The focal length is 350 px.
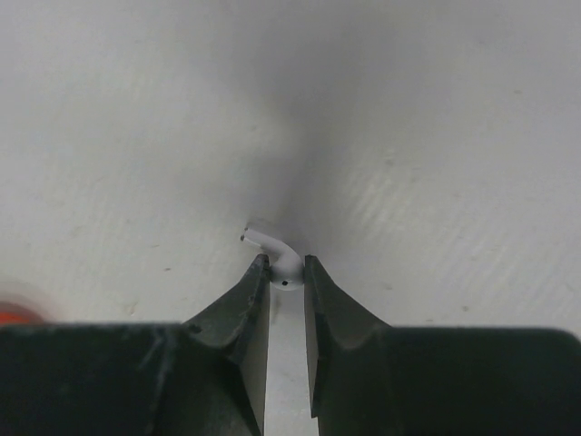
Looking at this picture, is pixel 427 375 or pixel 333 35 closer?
pixel 427 375

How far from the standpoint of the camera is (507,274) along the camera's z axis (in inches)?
6.05

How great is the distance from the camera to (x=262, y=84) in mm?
135

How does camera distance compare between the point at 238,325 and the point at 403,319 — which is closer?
the point at 238,325

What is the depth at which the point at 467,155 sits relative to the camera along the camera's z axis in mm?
141

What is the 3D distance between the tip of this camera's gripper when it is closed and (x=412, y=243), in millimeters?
54

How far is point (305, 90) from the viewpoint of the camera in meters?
0.136

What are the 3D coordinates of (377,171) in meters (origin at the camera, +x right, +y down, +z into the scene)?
(0.035, -0.020, 0.143)

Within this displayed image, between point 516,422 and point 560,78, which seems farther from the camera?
point 560,78

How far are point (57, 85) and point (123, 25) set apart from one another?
0.035 metres

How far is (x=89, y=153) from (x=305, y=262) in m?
0.099

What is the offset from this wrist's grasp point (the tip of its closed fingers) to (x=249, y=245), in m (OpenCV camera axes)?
(-0.017, -0.007, 0.003)

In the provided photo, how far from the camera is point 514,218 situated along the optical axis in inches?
5.78

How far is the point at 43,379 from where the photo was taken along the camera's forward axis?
0.031 m

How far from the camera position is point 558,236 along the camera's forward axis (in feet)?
0.487

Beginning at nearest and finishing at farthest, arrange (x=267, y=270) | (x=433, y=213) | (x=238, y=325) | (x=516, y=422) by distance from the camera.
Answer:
(x=516, y=422) < (x=238, y=325) < (x=267, y=270) < (x=433, y=213)

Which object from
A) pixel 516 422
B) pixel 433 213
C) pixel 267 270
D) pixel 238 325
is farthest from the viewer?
pixel 433 213

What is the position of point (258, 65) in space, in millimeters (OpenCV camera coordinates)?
(-13, -59, 134)

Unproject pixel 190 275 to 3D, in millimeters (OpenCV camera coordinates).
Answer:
(-45, 25, 157)

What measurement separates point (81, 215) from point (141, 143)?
0.042 m

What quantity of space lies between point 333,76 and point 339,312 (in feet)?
0.297

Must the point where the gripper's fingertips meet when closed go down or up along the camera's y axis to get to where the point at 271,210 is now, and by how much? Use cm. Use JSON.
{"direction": "up", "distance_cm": 2.2}

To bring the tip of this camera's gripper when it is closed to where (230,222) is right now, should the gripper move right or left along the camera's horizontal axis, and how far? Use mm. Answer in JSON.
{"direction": "left", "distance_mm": 25}

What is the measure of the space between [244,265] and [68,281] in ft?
0.268

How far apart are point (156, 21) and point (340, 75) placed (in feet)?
0.235

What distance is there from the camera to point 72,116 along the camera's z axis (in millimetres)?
140

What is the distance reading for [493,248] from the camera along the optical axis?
0.151 m
